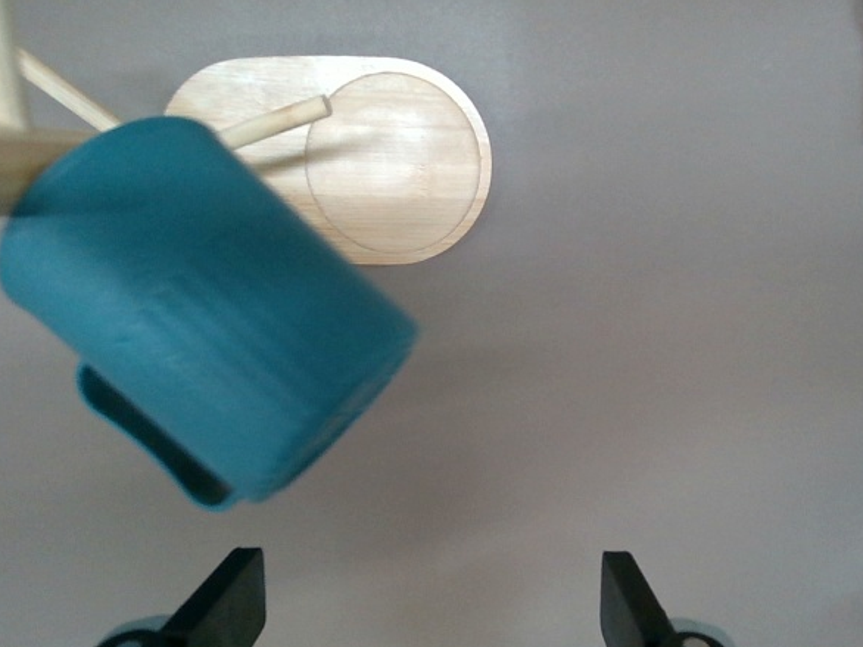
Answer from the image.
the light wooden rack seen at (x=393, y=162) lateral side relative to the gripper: left
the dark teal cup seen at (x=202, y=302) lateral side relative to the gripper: left
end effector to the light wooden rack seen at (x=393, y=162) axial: 243mm
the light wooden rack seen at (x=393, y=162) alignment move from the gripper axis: left: 43mm / up: 167mm
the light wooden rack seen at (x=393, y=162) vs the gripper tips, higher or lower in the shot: higher
